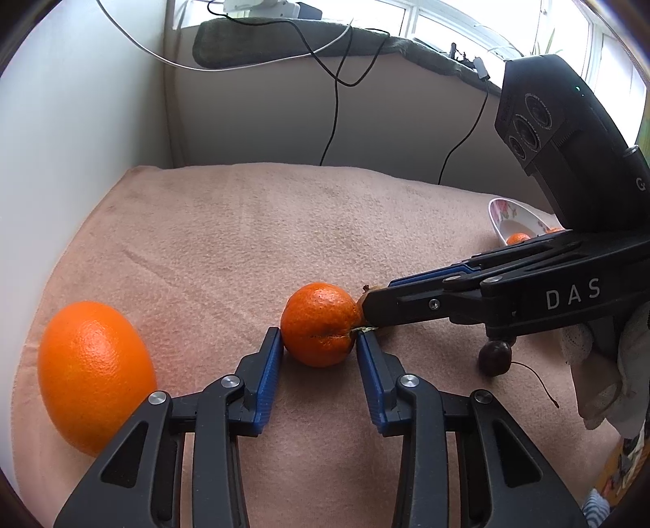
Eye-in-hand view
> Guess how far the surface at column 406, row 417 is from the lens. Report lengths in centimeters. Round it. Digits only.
6
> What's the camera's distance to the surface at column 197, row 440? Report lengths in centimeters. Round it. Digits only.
5
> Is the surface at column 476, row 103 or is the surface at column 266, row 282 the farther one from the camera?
surface at column 476, row 103
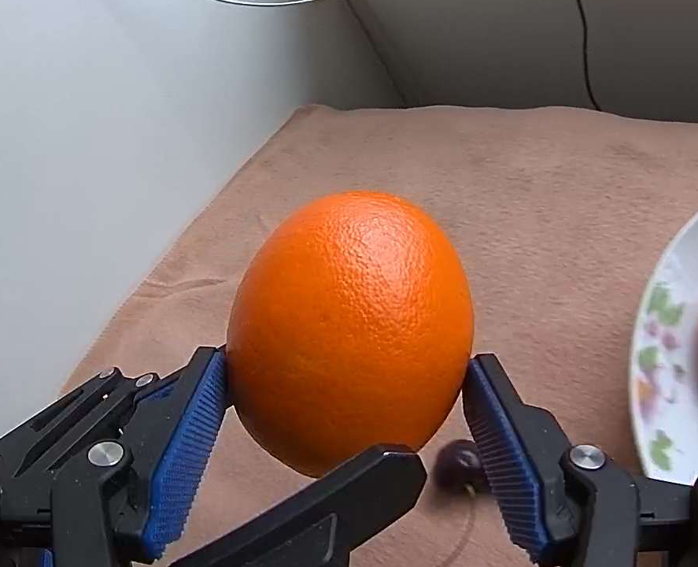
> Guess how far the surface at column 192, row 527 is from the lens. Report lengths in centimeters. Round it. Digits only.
24
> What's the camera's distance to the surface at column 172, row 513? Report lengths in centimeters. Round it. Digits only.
8
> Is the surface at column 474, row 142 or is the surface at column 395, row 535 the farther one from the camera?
surface at column 474, row 142
